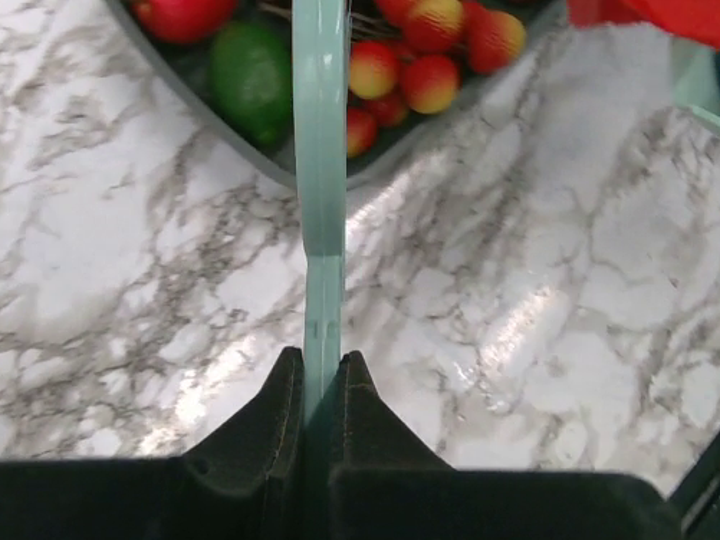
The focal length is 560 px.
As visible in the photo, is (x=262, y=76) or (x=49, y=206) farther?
(x=49, y=206)

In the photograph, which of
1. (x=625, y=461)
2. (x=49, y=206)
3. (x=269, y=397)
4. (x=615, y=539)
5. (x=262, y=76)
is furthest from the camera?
(x=625, y=461)

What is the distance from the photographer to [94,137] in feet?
1.373

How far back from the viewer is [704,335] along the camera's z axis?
472mm

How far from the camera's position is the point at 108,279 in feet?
1.335

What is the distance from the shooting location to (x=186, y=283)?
0.415 metres

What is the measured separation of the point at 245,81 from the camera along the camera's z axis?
1.229 ft

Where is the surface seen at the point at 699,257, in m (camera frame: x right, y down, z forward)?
(0.289, -0.010, 0.480)

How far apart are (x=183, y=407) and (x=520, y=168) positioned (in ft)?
1.063

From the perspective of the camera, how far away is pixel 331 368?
120 mm

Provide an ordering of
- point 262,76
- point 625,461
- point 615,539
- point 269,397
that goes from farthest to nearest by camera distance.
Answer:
point 625,461 → point 262,76 → point 269,397 → point 615,539

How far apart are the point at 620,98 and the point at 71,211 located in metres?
0.454

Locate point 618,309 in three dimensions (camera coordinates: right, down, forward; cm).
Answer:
(21.3, 3.3, 46.3)

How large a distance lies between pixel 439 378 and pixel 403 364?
3.1 cm

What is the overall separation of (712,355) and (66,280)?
51.7cm

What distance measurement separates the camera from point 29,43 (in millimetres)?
420

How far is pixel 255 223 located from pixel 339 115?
32.9 centimetres

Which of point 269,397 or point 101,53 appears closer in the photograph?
point 269,397

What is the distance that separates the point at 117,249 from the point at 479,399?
0.297 metres

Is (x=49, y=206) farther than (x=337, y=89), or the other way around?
(x=49, y=206)

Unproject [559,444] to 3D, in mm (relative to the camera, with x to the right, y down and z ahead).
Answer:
(158, 138, 441)

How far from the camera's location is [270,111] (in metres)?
0.382

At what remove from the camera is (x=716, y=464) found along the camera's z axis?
1.512 ft
